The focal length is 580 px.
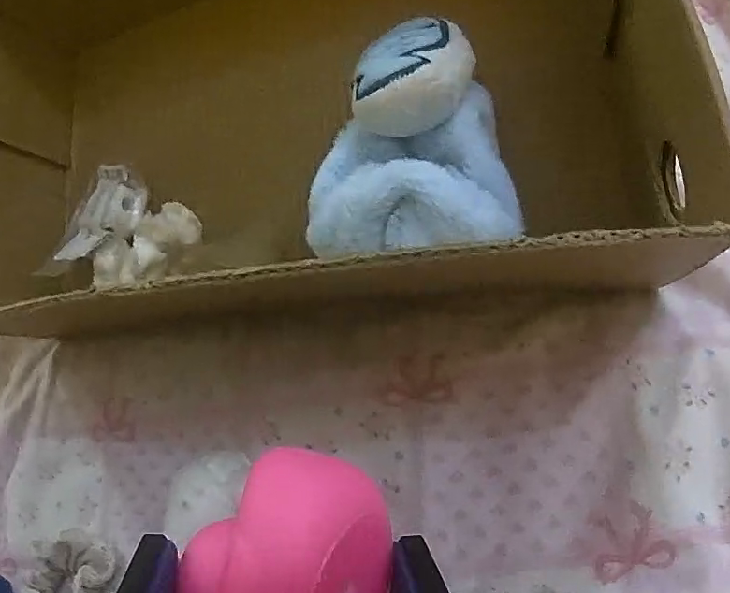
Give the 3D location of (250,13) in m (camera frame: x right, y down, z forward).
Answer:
(-0.052, -0.146, 0.265)

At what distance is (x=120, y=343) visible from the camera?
0.243m

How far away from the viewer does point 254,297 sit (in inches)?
6.99

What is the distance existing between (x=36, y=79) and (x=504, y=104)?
239 millimetres

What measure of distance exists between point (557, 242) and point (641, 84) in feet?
0.314

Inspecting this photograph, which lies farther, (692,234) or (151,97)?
(151,97)

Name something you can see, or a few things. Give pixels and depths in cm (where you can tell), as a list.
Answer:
- bright pink rounded soft toy [291, 580]: 8.5 cm
- box [291, 296]
- pale blue plush toy [416, 160]: 16.3 cm

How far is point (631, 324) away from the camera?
0.182m

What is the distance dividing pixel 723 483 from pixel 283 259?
0.181m

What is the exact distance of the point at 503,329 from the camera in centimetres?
19.5

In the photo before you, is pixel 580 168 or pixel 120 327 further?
pixel 120 327

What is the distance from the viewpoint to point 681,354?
0.168m

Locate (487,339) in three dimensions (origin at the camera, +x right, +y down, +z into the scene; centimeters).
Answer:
(4.2, 1.4, 19.5)

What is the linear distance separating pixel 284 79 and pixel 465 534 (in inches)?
8.09

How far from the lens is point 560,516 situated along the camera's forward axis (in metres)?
0.159

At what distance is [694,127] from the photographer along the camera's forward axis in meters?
0.125

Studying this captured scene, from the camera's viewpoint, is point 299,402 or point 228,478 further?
point 299,402

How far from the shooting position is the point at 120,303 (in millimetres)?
164
